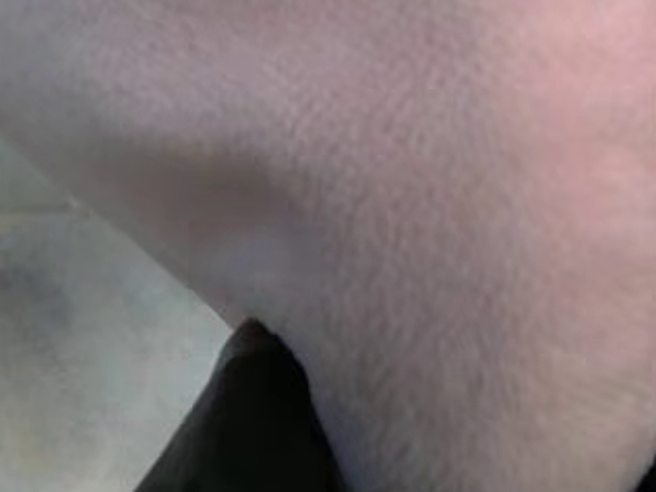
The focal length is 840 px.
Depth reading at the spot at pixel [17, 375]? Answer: 0.628m
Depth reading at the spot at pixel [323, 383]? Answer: 0.065m
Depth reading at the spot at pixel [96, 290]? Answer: 0.631m
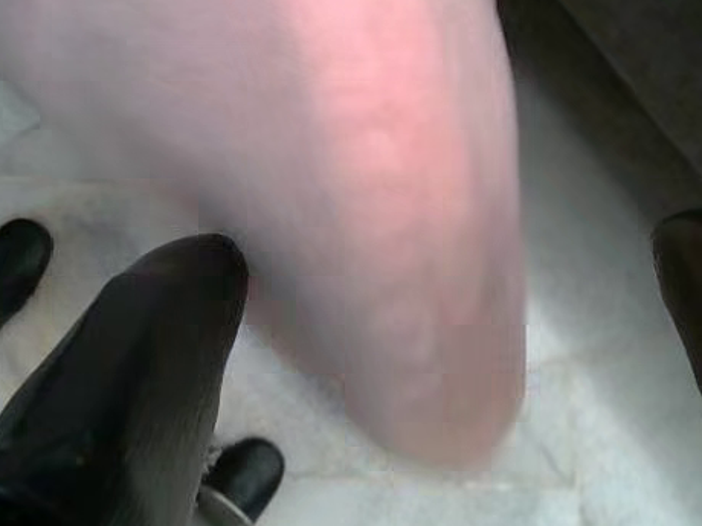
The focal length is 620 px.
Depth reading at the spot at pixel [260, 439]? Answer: 0.638m
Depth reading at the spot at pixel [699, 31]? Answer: 0.391m
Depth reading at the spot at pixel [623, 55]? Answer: 0.481m
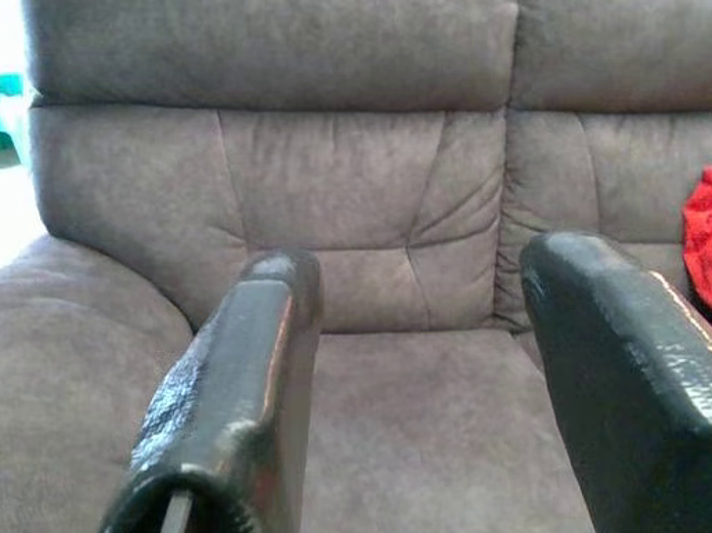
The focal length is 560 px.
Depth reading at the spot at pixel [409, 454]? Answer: 0.564m
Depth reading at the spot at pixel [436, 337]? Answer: 0.798m
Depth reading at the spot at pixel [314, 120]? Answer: 0.766m
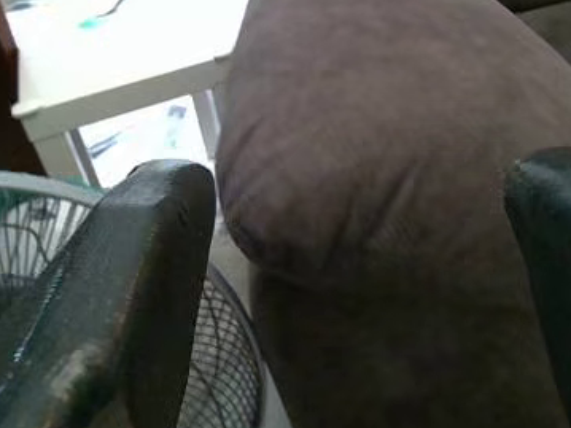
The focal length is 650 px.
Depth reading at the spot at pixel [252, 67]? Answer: 0.409m
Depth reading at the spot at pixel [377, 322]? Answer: 0.384m
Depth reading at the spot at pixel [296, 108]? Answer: 0.342m
